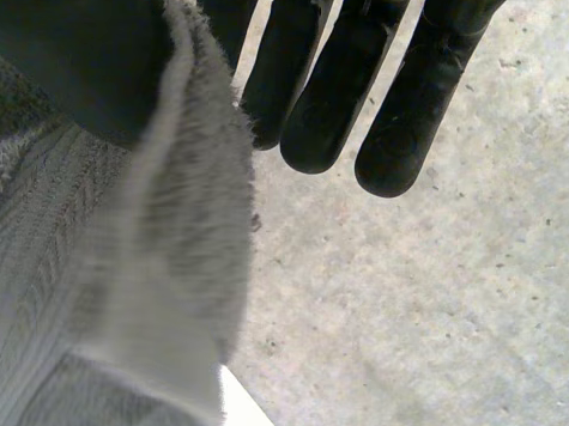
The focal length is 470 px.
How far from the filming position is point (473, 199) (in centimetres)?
61.6

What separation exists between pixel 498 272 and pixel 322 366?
0.846 feet

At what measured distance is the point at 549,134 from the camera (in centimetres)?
59.3

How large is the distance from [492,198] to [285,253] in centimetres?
28.0

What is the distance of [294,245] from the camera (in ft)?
2.251

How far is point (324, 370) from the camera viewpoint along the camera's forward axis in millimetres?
664

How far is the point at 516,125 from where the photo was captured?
0.604m

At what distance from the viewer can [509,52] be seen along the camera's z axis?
2.000 ft

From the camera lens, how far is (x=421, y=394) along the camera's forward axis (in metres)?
0.624

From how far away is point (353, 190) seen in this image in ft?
2.176

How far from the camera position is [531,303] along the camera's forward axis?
0.591 metres

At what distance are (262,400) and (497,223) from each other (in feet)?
1.302

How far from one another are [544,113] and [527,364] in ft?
0.989

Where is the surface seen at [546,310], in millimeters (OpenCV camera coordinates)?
(306, 113, 586)

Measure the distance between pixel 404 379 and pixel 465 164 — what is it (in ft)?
0.941

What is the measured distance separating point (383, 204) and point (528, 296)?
20.0 centimetres

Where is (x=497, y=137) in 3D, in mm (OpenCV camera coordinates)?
(266, -96, 610)

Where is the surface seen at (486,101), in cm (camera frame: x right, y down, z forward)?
(25.7, -14.3, 61.5)
